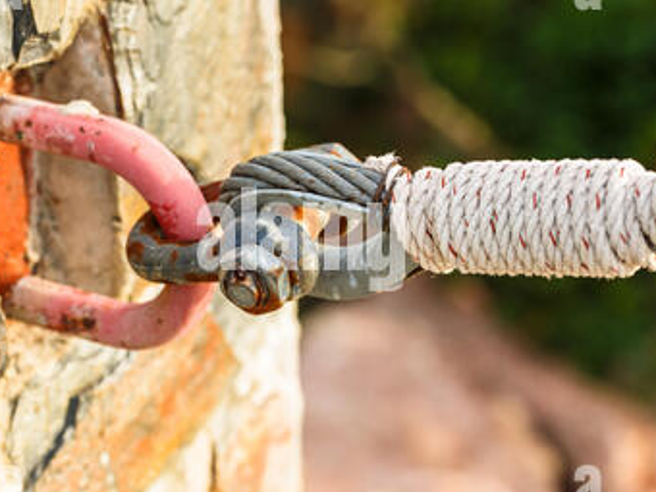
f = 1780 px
Judging by the image, how wide do you think the steel connector link is in centimetres? Answer in JSON.
Answer:
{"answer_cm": 5.5}
Before I do anything, I need to know how wide the pink painted metal ring is. Answer in centimetres. Answer in JSON.
Answer:
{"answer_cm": 10.2}
If I drew a straight line from the steel connector link seen at (282, 242) to the pink painted metal ring seen at (145, 180), how long would it be in centimetres? Answer in JSON.
Answer:
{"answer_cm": 6.2}
From the image, estimate how long the steel connector link really is. Answer in centimetres. Answer in JSON.
Answer:
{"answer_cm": 9.8}
So how far away from us is the pink painted metal ring in this picture in centimetres? Answer in JSON.
Answer:
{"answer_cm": 67.7}
I'd like the distance from the camera to the steel connector link. Answer in centimetres. Answer in JSON.
Answer:
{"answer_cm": 65.5}
